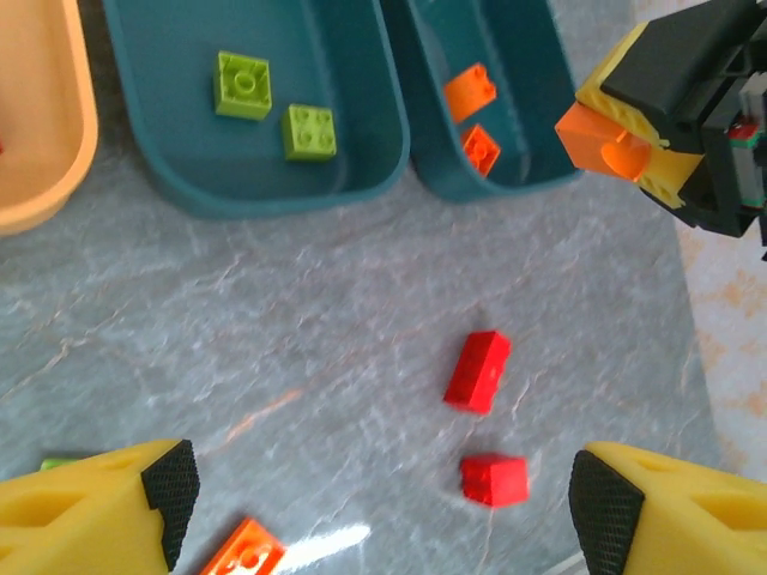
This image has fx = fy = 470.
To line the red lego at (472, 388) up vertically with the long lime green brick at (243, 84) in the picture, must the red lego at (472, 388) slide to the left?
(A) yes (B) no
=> A
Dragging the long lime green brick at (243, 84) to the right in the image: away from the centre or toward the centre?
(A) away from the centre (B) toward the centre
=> B
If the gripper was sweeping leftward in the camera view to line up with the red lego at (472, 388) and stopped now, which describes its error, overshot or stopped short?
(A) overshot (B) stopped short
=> A
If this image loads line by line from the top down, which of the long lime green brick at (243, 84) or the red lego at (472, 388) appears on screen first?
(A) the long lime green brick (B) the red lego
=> A
